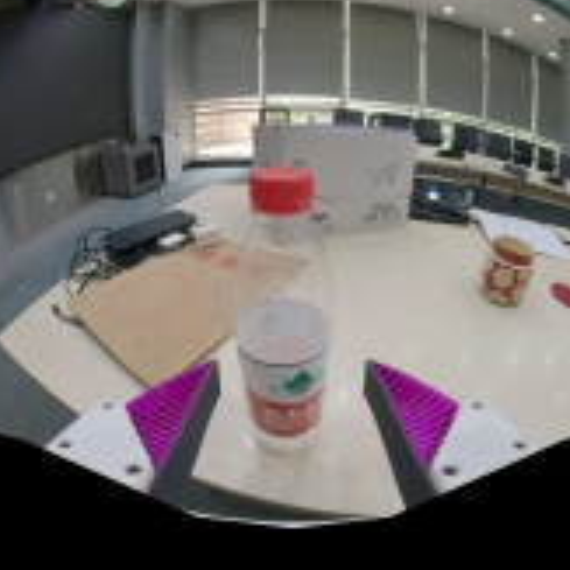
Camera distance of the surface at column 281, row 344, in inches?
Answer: 7 inches
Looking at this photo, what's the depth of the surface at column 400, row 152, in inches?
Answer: 22 inches
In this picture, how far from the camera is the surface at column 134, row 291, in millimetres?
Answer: 434 millimetres
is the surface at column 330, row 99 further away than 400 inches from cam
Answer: no
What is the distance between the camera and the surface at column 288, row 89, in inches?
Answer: 168 inches
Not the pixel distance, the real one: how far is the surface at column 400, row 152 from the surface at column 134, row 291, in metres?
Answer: 0.56 metres
